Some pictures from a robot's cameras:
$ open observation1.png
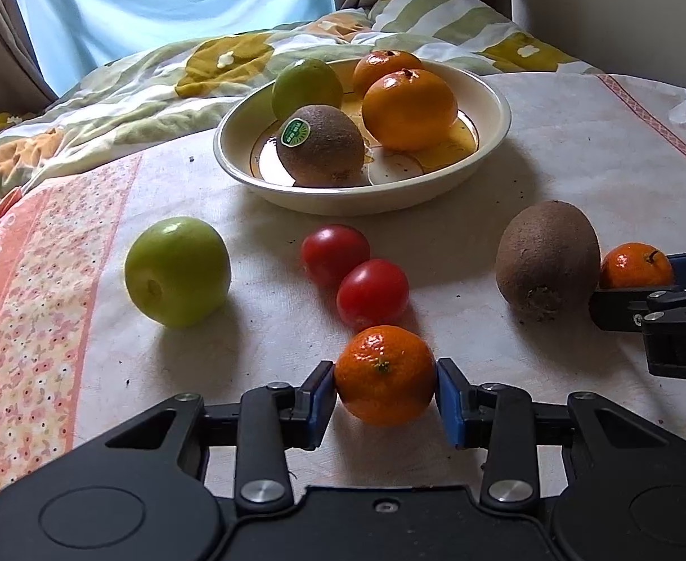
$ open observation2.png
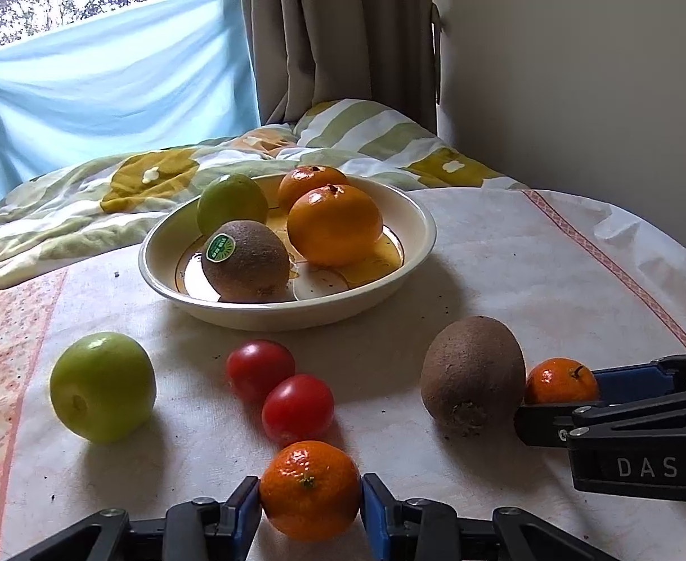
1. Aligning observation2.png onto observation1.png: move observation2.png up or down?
up
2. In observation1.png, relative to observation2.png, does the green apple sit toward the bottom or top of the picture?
top
